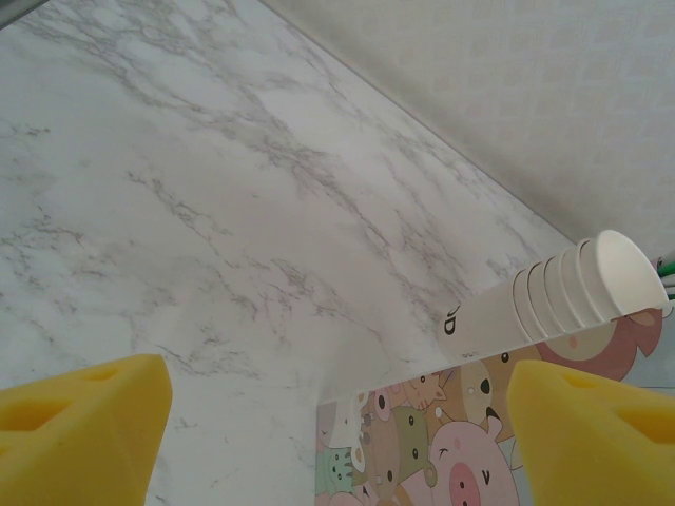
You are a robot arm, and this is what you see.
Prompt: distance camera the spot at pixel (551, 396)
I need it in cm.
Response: Around 7.8 centimetres.

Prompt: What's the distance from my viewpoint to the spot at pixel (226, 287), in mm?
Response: 344 millimetres or so.

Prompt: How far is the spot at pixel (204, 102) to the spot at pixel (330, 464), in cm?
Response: Around 35.1 centimetres, point to point.

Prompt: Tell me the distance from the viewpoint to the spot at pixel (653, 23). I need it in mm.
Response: I'd say 456 millimetres.

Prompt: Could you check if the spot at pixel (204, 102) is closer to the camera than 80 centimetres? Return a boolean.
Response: True

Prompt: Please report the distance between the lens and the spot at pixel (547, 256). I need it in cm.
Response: 64.3 centimetres.

